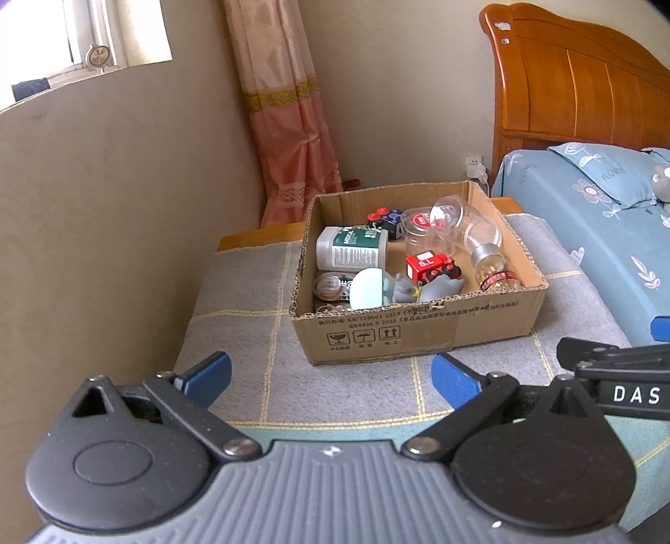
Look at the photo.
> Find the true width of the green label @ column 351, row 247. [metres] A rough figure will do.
0.06 metres
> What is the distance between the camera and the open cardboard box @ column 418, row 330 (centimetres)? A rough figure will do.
28 centimetres
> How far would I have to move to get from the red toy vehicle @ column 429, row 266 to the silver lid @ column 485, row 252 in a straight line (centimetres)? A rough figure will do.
7 centimetres
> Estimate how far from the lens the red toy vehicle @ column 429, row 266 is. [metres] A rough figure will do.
0.34 metres
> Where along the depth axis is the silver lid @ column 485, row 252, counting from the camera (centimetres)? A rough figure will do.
32 centimetres
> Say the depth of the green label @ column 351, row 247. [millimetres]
361 millimetres
